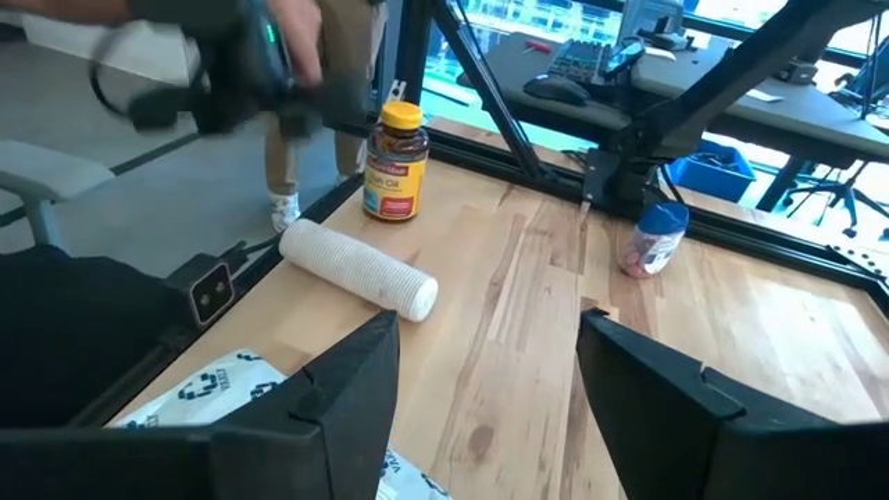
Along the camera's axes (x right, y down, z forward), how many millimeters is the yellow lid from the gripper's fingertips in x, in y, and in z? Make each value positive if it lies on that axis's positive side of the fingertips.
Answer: (-66, -175, 399)
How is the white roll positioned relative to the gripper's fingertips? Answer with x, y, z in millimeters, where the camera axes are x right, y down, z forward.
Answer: (-119, -11, 326)
